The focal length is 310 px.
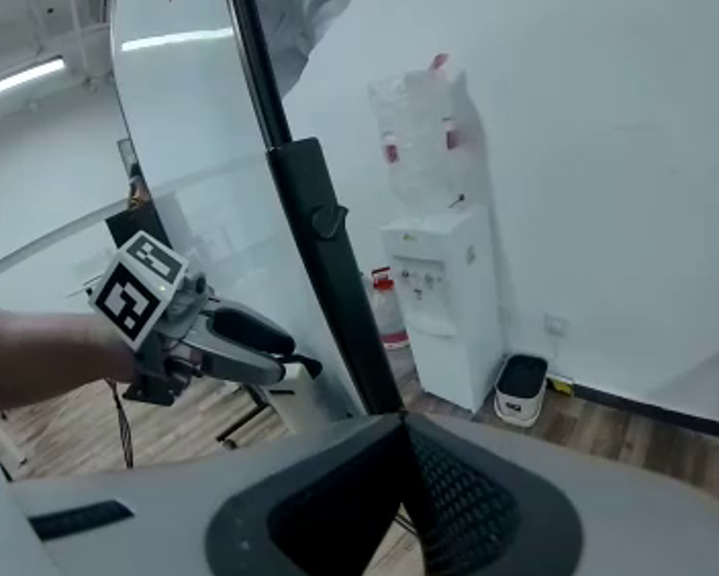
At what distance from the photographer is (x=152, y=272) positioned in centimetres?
24.9

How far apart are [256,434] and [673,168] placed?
1.96 m

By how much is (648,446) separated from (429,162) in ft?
4.28

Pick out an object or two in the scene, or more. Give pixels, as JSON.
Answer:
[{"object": "water dispenser", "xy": [434, 262]}]

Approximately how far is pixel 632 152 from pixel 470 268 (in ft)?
2.04

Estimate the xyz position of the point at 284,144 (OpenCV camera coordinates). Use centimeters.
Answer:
(-5.1, -9.4, 19.1)

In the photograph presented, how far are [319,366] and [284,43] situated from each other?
0.31 meters

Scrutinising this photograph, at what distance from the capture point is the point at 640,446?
792mm

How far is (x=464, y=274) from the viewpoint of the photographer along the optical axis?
39.79 inches

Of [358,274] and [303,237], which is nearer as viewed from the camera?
[303,237]

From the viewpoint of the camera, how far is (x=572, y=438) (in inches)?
37.44

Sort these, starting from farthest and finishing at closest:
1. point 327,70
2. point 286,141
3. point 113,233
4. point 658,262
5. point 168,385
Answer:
point 113,233 → point 327,70 → point 658,262 → point 168,385 → point 286,141

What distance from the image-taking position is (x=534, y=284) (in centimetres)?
102.3

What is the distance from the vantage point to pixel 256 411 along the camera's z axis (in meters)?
1.57

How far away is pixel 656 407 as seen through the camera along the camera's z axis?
81.5 cm

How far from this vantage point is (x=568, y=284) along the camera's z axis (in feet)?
3.02

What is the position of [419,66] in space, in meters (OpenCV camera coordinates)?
(0.195, -0.781, 0.920)

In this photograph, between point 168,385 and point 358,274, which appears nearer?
point 358,274
